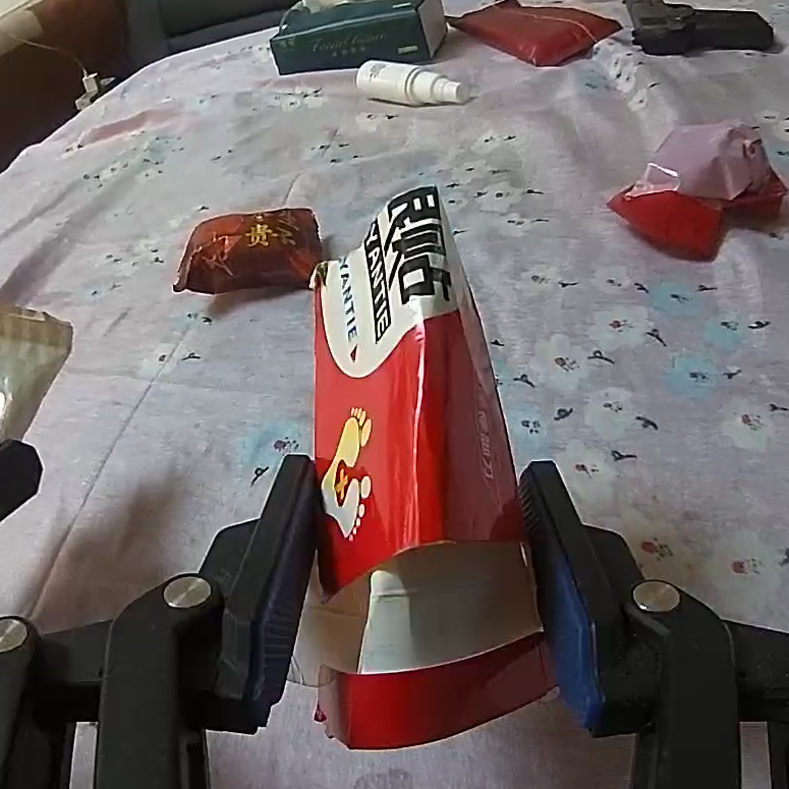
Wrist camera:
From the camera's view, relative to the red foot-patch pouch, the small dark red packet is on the left.
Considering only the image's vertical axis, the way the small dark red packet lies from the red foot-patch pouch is up.
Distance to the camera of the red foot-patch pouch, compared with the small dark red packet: closer.
